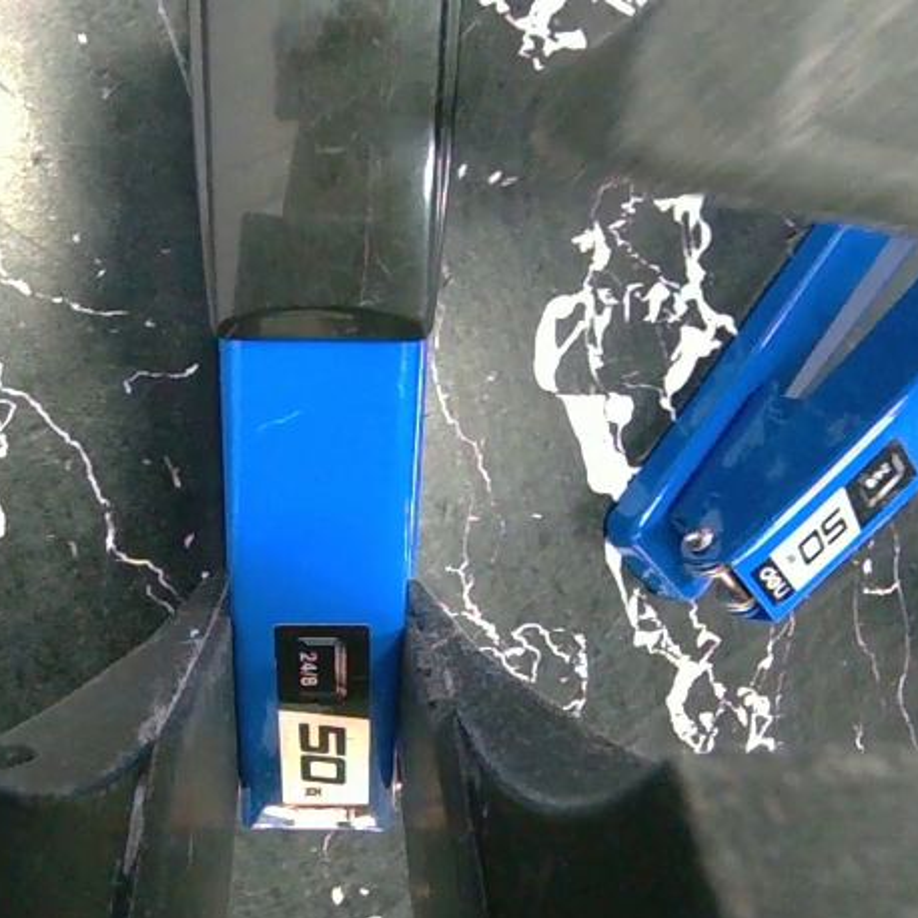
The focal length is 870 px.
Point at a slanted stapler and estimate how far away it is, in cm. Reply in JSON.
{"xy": [898, 329], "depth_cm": 17.8}
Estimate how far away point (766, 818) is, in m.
0.032
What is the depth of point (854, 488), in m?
0.173
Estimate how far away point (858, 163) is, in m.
0.061
